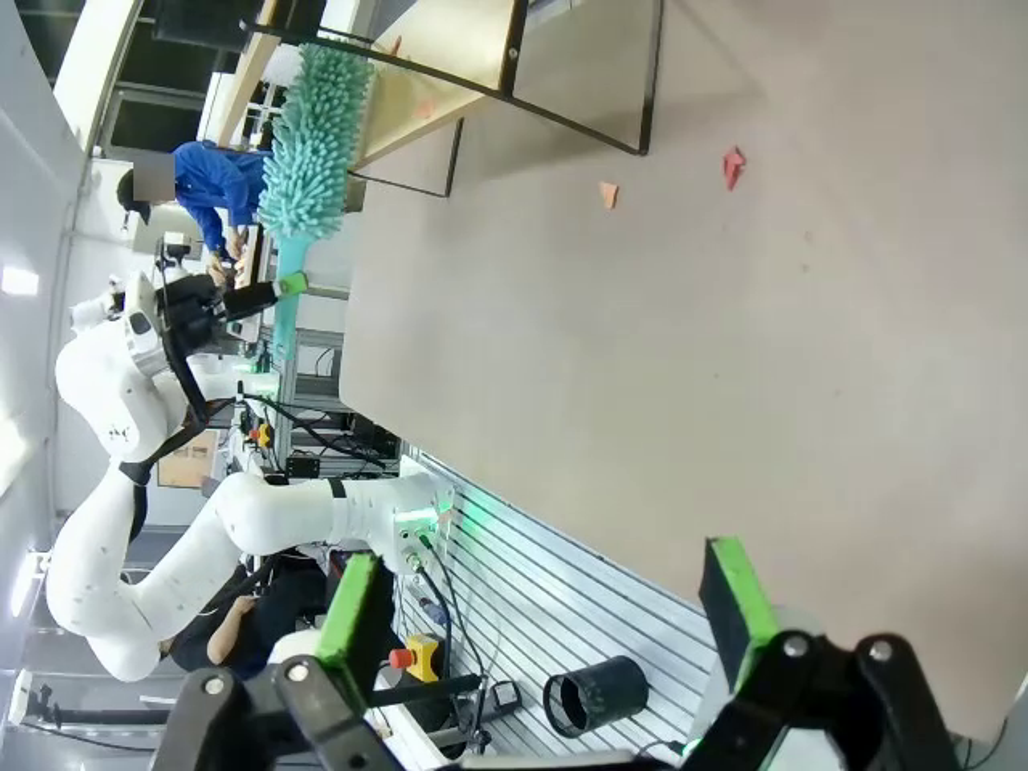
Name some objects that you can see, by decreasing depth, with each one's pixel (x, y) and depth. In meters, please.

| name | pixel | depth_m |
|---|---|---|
| black cylindrical cup | [577, 702] | 0.639 |
| orange paper scrap | [609, 191] | 0.529 |
| red paper scrap | [734, 163] | 0.409 |

